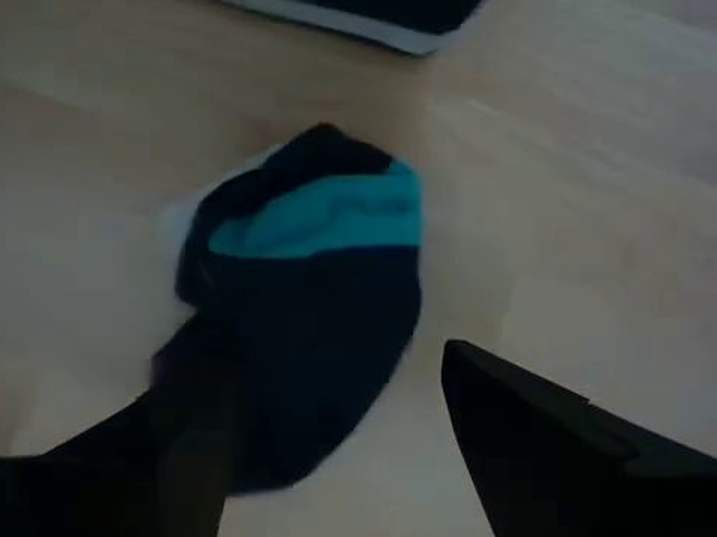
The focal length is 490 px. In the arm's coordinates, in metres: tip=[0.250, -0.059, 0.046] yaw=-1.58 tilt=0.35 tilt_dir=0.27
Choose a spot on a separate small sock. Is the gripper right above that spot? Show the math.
Separate small sock: at (301, 284)
Going straight down, the gripper lands at: (344, 335)
Gap right in the image ≈ -0.012 m
Gap up in the image ≈ 0.015 m
Image right, in the arm's axes = (cos(yaw), sin(yaw)) = (cos(-1.58), sin(-1.58)) = (-0.009, -1.000)
Image up, in the arm's axes = (-sin(yaw), cos(yaw)) = (1.000, -0.009)
Move = gap right · image right + gap up · image up = -0.012 · (-0.009, -1.000) + 0.015 · (1.000, -0.009) = (0.015, 0.012) m
Goal = tip + move = (0.250, -0.059) + (0.015, 0.012) = (0.265, -0.047) m
Distance to move = √(0.015² + 0.012²) = 0.019 m
Lined up (within 0.02 m)? 0.019 < 0.02, so yes
